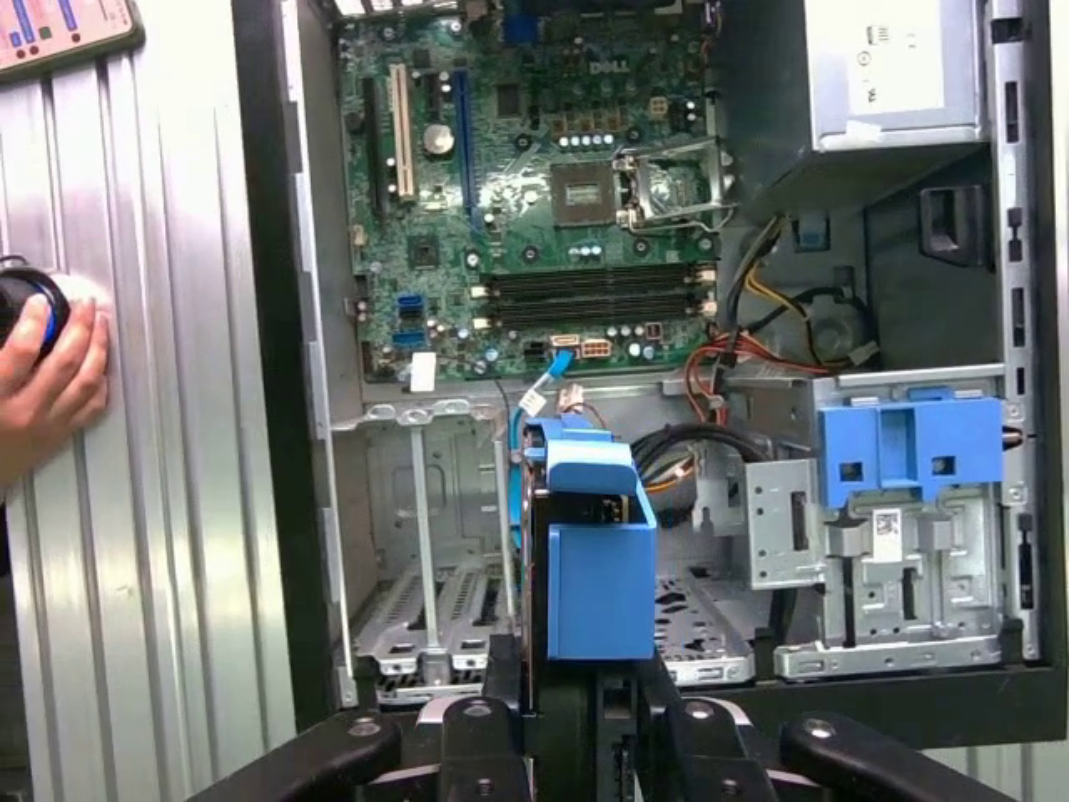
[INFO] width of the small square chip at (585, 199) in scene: 41 millimetres.
